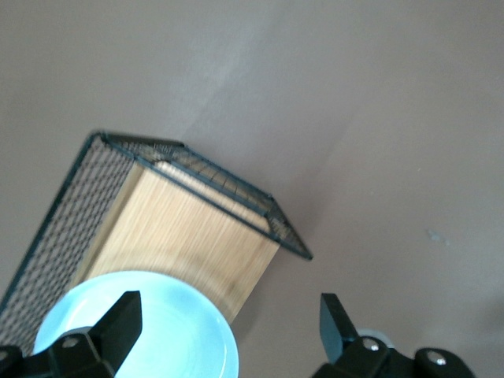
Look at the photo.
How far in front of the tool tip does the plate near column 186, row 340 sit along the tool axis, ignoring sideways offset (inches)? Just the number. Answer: 4.5
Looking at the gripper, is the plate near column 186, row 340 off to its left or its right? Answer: left
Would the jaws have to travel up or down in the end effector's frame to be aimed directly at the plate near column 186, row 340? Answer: down
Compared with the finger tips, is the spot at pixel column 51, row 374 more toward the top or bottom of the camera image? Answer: bottom
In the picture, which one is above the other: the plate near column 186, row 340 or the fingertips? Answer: the fingertips
